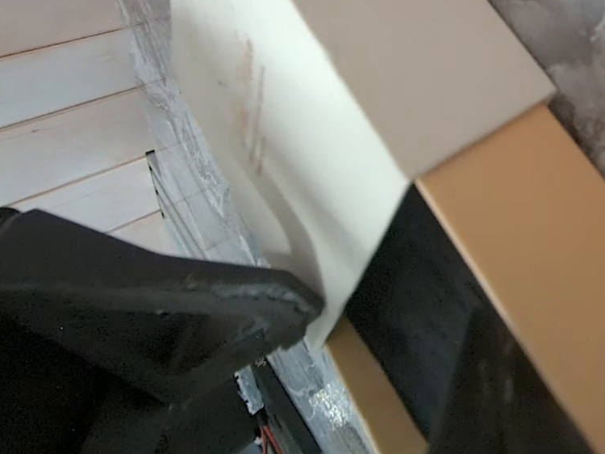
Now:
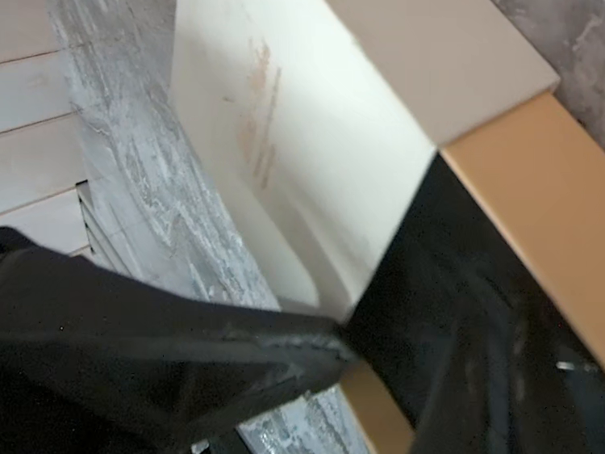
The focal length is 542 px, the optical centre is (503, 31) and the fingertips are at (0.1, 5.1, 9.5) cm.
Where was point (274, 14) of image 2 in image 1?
[253, 7]
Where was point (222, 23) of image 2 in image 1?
[209, 13]
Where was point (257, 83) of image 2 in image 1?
[245, 76]
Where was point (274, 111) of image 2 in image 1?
[262, 104]
